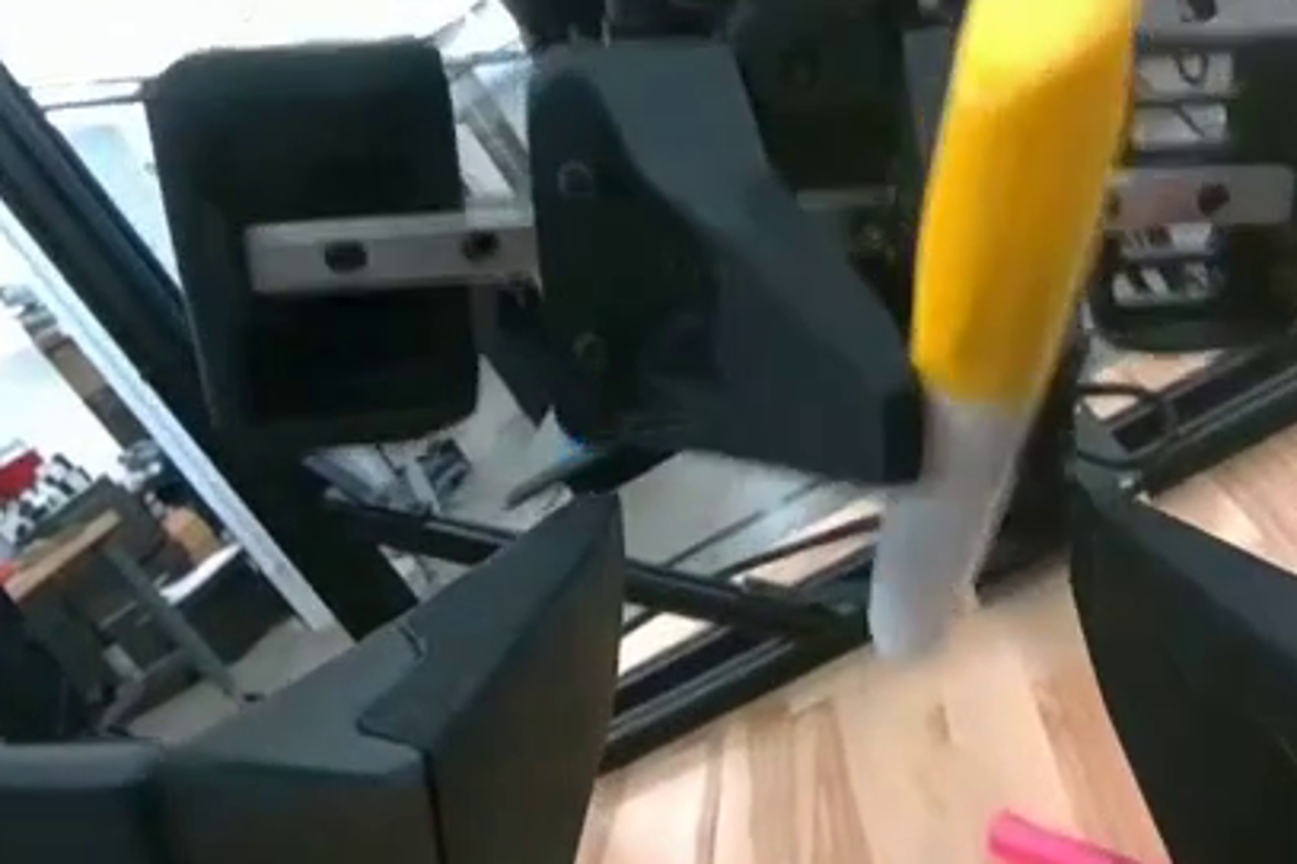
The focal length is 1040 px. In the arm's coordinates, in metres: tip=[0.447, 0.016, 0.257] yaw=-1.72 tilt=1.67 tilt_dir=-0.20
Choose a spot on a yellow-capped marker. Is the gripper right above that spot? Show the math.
Yellow-capped marker: at (1034, 132)
Spot straight below the gripper: (849, 522)
Error right in the picture ~ 0.026 m
Error up in the picture ~ -0.033 m, after correcting for the viewing angle (in raw pixels, the point is above the landing spot)
Picture right, in the arm's axes = (cos(yaw), sin(yaw)) = (cos(-1.72), sin(-1.72)) = (-0.149, -0.989)
Picture up, in the arm's axes = (-sin(yaw), cos(yaw)) = (0.989, -0.149)
Move = error right * picture right + error up * picture up = 0.026 * (-0.149, -0.989) + (-0.033) * (0.989, -0.149) = (-0.037, -0.021) m
Target = tip + move = (0.447, 0.016) + (-0.037, -0.021) = (0.410, -0.005) m
Length of the move = sqrt((-0.037)**2 + (-0.021)**2) = 0.043 m
Lined up (within 0.02 m)? 0.043 >= 0.02, so no
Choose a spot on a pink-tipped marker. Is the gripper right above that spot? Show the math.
Pink-tipped marker: at (1059, 862)
Spot straight below the gripper: (849, 522)
Error right in the picture ~ -0.019 m, after correcting for the viewing angle (in raw pixels, the point is right of the landing spot)
Error up in the picture ~ 0.221 m, after correcting for the viewing angle (in raw pixels, the point is below the landing spot)
Picture right, in the arm's axes = (cos(yaw), sin(yaw)) = (cos(-1.72), sin(-1.72)) = (-0.149, -0.989)
Picture up, in the arm's axes = (-sin(yaw), cos(yaw)) = (0.989, -0.149)
Move = error right * picture right + error up * picture up = -0.019 * (-0.149, -0.989) + 0.221 * (0.989, -0.149) = (0.221, -0.014) m
Target = tip + move = (0.447, 0.016) + (0.221, -0.014) = (0.668, 0.002) m
Length of the move = sqrt(0.221**2 + (-0.014)**2) = 0.221 m
Lined up (within 0.02 m)? 0.221 >= 0.02, so no
